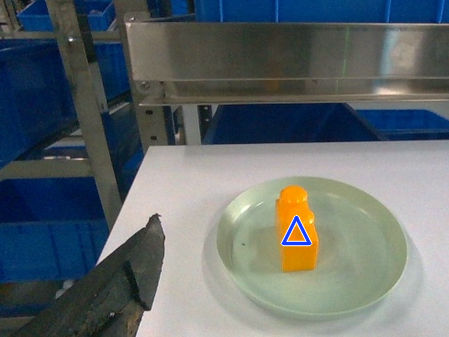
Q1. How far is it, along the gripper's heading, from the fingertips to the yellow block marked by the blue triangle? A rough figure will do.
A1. 7 in

